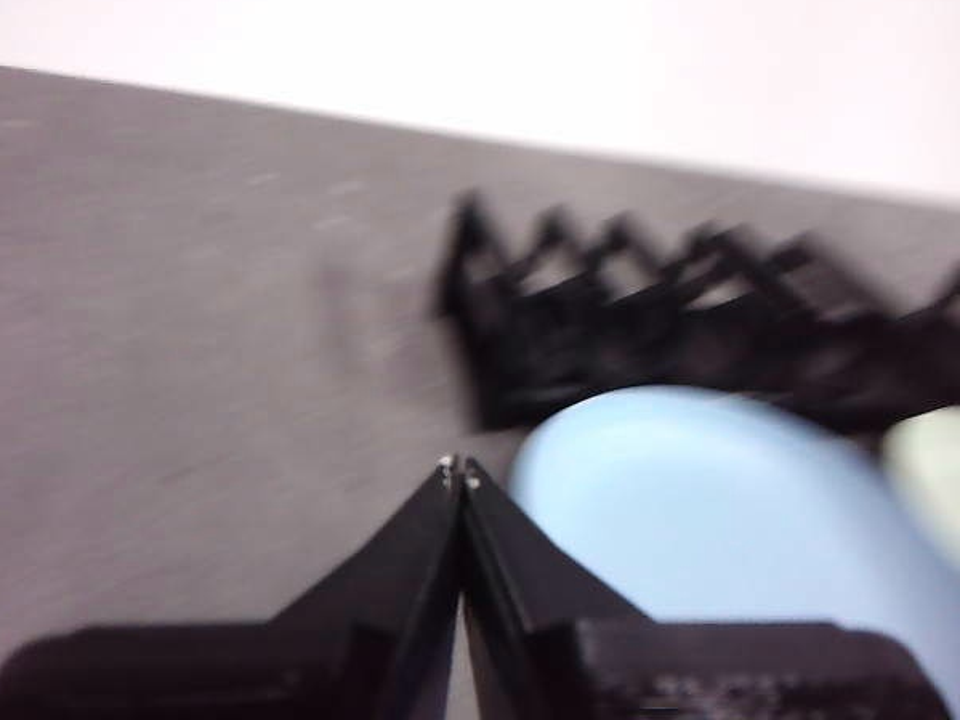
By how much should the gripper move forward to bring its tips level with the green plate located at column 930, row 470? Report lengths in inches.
9.0 in
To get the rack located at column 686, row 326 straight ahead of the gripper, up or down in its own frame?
down
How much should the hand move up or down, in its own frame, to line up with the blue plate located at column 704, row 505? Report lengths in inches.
down 4.7 in
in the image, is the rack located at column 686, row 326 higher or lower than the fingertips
higher
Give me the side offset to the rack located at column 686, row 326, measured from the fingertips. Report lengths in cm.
right 13.5 cm
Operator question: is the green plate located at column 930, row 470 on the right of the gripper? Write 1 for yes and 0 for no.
1
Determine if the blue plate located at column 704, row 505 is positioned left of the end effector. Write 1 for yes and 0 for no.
0
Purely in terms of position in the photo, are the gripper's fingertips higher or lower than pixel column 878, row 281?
lower
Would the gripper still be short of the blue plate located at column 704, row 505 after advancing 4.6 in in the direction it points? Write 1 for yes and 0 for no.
1
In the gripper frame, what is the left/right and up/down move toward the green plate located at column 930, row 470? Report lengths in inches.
right 10.0 in and down 5.3 in
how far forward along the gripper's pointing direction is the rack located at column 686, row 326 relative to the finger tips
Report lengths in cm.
29.4 cm
